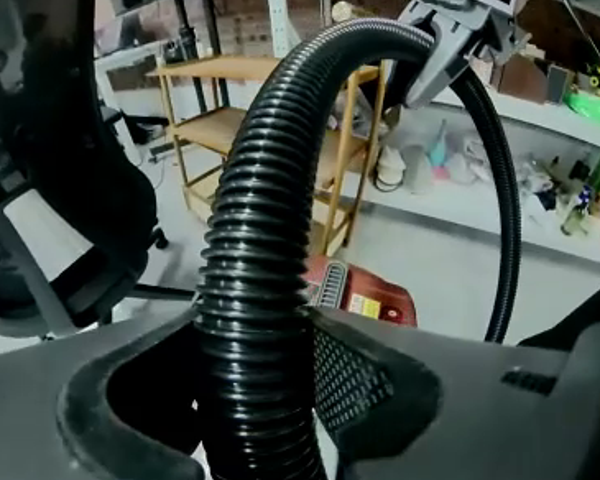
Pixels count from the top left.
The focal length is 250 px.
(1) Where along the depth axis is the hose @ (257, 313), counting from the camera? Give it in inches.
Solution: approx. 3.1 in
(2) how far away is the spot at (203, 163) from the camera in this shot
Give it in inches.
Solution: approx. 56.3 in
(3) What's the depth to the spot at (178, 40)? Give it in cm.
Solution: approx. 90.6 cm
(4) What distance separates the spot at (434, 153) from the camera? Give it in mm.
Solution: approx. 1001 mm
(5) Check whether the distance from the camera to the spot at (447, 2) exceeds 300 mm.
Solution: no
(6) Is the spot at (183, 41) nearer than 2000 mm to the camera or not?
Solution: yes
